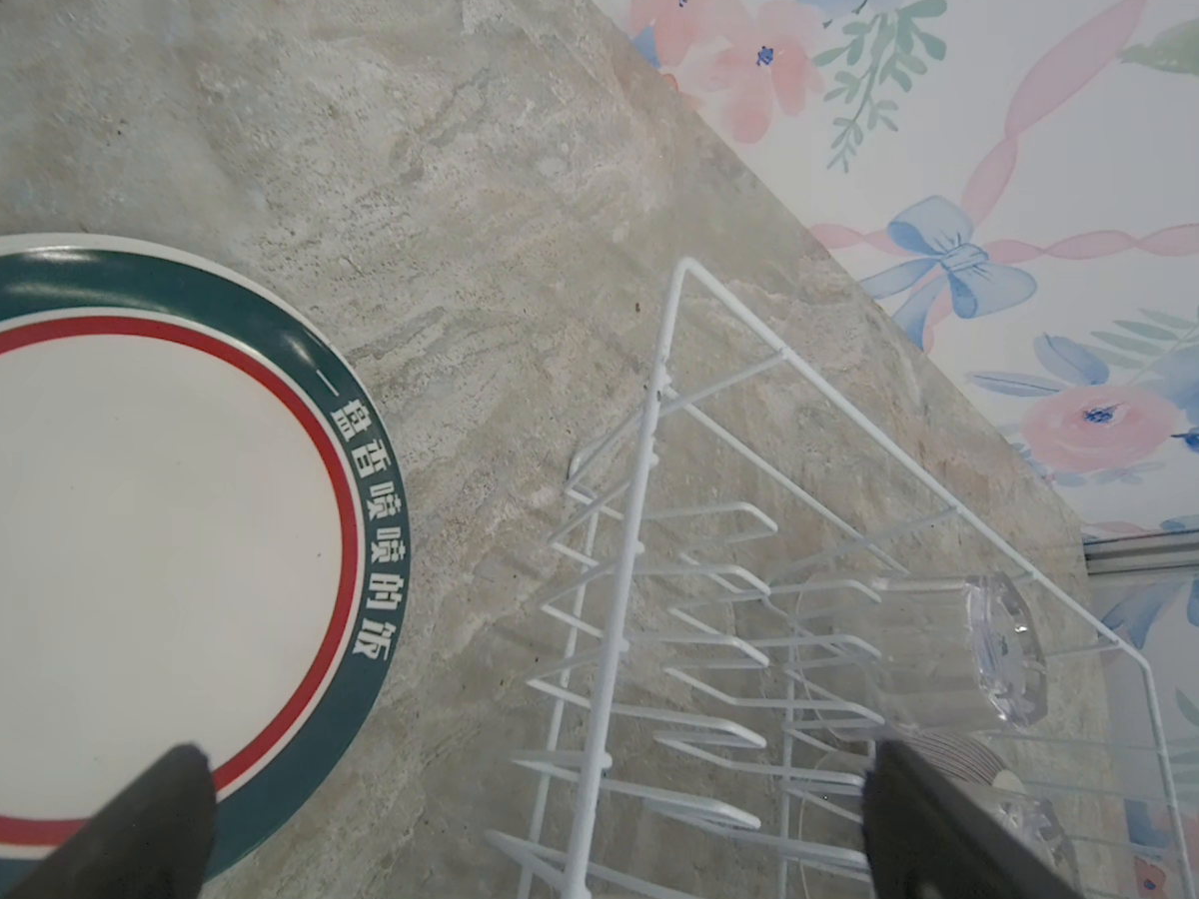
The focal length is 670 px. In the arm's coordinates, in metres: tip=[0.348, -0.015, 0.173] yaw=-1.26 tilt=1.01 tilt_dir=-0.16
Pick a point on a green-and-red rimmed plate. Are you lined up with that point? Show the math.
Green-and-red rimmed plate: pixel (11, 589)
Spot straight below the gripper: (241, 734)
Error right in the image: about -0.066 m
Error up in the image: about 0.036 m
Image right, in the arm's axes = (cos(yaw), sin(yaw)) = (cos(-1.26), sin(-1.26)) = (0.306, -0.952)
Image up, in the arm's axes = (-sin(yaw), cos(yaw)) = (0.952, 0.306)
Move = error right * image right + error up * image up = -0.066 * (0.306, -0.952) + 0.036 * (0.952, 0.306) = (0.014, 0.074) m
Goal = tip + move = (0.348, -0.015) + (0.014, 0.074) = (0.362, 0.059) m
Length of the move = sqrt(0.014^2 + 0.074^2) = 0.075 m
Lined up (within 0.02 m)? 0.075 >= 0.02, so no
